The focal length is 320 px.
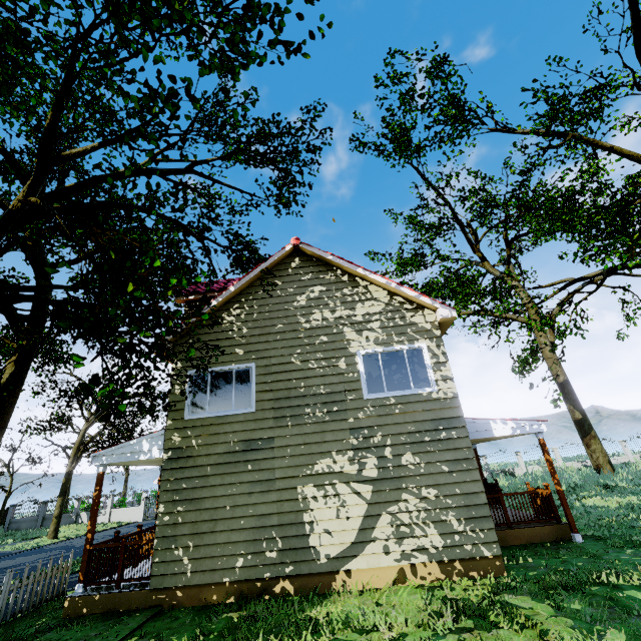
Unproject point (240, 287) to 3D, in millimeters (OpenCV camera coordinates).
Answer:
(-2570, -1051, 10344)

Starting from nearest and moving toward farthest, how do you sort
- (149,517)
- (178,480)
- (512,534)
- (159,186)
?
1. (159,186)
2. (178,480)
3. (512,534)
4. (149,517)

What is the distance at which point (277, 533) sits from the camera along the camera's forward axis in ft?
25.0

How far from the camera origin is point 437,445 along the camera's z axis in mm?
8148

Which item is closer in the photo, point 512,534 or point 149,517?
point 512,534

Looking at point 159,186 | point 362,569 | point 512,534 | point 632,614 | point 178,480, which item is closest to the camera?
point 159,186

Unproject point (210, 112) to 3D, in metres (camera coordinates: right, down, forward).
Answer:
(-5.68, -10.77, 16.61)

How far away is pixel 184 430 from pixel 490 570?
26.4ft

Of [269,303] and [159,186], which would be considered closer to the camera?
[159,186]

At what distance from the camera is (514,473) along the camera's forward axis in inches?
1150

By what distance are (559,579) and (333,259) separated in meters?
9.14

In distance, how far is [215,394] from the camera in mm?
9188

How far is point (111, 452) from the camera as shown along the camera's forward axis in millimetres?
8695

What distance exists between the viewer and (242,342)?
973cm

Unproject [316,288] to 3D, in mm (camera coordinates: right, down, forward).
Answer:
(-113, -1014, 10297)

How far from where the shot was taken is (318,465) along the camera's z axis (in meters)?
8.16

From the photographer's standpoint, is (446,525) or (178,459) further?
(178,459)

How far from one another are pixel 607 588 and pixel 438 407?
4.29 metres

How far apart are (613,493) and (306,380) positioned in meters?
17.2

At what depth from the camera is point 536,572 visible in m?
7.00

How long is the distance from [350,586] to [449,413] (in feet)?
15.1

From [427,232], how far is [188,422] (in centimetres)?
2965

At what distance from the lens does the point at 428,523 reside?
7480 millimetres
